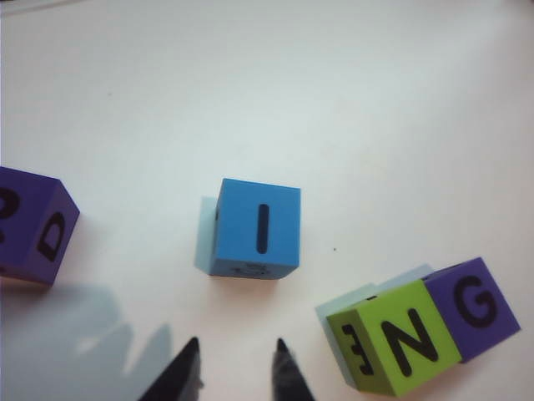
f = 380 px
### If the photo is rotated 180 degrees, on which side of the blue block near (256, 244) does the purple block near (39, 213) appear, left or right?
right

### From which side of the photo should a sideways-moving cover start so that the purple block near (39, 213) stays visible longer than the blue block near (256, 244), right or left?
right

